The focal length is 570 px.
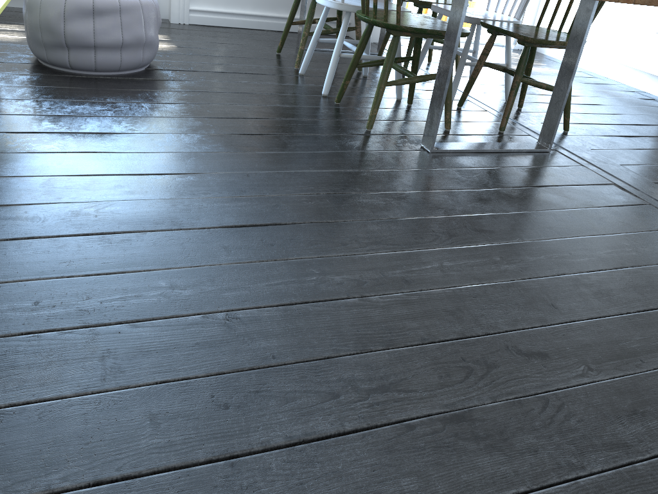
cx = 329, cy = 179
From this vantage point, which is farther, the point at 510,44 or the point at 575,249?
the point at 510,44

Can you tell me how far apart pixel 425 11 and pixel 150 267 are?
18.7 ft

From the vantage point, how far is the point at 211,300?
47.9 inches

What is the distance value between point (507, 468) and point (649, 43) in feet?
12.6

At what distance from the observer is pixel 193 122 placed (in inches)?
86.3

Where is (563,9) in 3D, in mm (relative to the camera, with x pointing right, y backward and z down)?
(1923, -4647, -1396)

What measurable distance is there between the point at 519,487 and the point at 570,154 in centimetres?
185

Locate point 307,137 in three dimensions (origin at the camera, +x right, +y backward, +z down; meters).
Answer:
(-0.08, -2.23, -0.17)

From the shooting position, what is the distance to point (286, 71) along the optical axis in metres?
3.12

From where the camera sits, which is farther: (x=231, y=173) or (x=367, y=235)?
(x=231, y=173)

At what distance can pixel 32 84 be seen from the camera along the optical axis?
2.34m

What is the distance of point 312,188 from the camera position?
5.91 feet

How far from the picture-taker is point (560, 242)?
67.0 inches

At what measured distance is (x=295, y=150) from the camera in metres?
2.09

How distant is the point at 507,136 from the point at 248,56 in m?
1.57

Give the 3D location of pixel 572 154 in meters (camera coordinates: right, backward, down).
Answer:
(1.07, -2.49, -0.11)

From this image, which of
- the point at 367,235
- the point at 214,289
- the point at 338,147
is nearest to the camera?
the point at 214,289

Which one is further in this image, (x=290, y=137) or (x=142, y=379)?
(x=290, y=137)

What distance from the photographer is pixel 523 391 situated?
3.60ft

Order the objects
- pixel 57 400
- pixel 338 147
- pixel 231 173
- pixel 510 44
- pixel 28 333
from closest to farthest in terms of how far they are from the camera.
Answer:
pixel 57 400, pixel 28 333, pixel 231 173, pixel 338 147, pixel 510 44

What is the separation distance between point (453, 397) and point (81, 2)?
2206 millimetres

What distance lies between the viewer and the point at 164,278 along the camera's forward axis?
126cm

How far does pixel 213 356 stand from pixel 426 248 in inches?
27.7
